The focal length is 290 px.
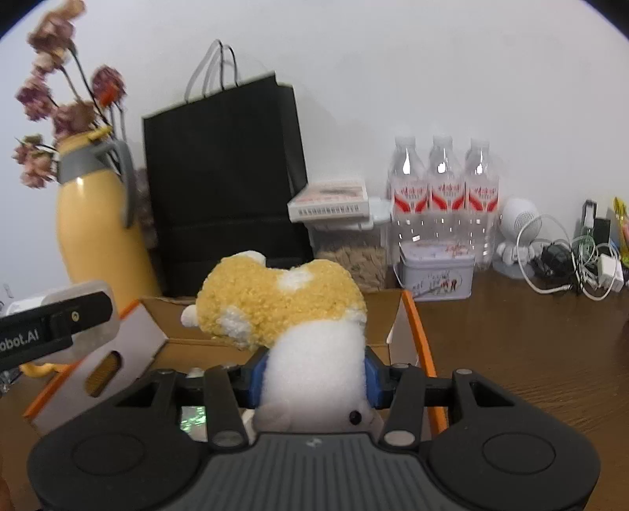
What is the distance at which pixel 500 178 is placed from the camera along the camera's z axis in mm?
416

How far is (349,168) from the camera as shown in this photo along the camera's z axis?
1.516 ft

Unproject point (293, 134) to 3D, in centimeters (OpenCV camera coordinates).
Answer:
(-3.2, -21.6, 38.5)

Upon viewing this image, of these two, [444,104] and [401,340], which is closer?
[401,340]

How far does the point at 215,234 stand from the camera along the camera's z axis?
429mm

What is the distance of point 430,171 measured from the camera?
1.342ft

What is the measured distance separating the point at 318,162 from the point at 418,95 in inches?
8.18

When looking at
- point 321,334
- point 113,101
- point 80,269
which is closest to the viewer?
point 321,334

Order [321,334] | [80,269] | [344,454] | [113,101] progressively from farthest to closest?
[80,269] → [113,101] → [321,334] → [344,454]

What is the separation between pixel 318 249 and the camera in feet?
1.317

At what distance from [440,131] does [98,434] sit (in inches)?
20.68

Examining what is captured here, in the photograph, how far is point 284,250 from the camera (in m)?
0.415

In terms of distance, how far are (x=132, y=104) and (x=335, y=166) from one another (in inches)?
18.13

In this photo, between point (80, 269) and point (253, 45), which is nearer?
point (80, 269)

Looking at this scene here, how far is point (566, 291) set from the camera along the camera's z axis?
350 mm

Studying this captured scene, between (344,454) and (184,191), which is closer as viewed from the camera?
(344,454)

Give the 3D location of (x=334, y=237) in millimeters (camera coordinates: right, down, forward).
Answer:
(25, -61, 384)

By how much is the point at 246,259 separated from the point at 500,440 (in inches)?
5.79

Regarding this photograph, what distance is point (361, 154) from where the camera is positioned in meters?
0.447

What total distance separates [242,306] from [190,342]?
0.252m

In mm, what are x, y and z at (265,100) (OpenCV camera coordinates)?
(-64, -237, 323)

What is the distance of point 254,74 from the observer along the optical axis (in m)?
0.405

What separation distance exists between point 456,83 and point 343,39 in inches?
7.87
